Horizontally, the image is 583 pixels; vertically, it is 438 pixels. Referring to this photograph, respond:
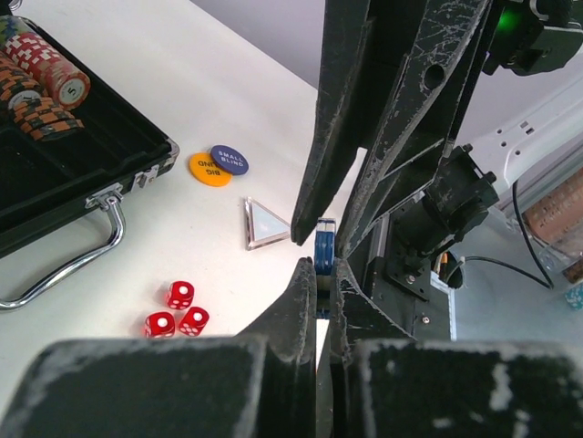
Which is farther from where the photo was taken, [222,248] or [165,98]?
[165,98]

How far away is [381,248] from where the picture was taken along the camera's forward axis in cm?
49.7

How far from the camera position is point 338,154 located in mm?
165

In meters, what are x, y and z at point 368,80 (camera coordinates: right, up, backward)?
(0.033, 0.060, -0.166)

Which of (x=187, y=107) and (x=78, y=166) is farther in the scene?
(x=187, y=107)

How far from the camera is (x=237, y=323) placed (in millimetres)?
347

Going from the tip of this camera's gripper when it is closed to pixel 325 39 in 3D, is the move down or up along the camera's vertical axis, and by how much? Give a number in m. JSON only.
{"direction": "up", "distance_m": 0.092}

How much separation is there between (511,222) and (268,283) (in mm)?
627

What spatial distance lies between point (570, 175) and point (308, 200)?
2.580ft

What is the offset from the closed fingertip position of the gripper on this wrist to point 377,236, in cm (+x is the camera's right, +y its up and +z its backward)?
(10.2, -0.5, -36.5)

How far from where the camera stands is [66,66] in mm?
378

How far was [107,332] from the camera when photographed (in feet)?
0.965

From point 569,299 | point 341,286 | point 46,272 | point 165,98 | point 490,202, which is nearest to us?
point 341,286

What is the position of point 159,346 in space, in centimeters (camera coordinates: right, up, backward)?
(-1.1, -1.1, -3.5)

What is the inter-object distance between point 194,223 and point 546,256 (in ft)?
2.398

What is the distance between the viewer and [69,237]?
0.326 meters

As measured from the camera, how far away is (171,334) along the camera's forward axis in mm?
301

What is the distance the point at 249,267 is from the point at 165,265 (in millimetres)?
80

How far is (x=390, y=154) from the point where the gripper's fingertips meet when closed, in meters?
0.051

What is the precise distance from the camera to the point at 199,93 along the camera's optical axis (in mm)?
536

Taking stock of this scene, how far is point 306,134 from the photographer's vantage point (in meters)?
0.608

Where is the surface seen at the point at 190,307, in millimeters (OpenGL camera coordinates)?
(-83, -73, -335)

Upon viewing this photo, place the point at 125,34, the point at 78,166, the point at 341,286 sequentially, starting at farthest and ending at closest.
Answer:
the point at 125,34 > the point at 78,166 > the point at 341,286

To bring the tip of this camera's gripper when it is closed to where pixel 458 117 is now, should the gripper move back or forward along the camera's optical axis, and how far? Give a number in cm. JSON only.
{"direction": "forward", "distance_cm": 3.8}

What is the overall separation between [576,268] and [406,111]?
829 mm

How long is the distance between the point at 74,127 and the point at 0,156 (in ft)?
0.192

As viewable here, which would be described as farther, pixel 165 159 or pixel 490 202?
pixel 490 202
